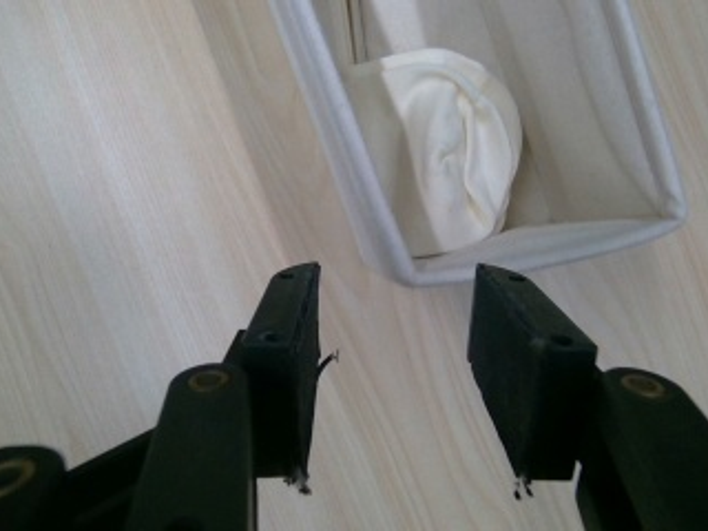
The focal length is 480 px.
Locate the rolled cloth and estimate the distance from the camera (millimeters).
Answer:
(461, 133), 203 millimeters

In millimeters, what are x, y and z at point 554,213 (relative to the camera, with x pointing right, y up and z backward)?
(104, 27, -250)

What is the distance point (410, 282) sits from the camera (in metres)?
0.152

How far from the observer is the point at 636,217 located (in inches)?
7.07

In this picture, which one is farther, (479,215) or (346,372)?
(346,372)

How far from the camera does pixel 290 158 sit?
25.2cm

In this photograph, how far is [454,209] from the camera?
20.1 centimetres

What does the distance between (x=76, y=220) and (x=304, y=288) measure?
8.13 inches

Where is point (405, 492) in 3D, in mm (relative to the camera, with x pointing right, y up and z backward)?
(29, -125, -264)

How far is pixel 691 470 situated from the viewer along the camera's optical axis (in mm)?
52

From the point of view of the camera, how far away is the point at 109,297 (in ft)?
0.819

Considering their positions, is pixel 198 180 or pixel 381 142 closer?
pixel 381 142

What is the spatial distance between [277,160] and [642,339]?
22.3 centimetres

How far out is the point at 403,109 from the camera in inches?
8.15

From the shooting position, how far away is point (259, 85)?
249 millimetres

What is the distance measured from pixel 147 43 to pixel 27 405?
0.200 metres

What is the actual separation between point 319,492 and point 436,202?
17.0 centimetres

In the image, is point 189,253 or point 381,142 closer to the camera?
point 381,142
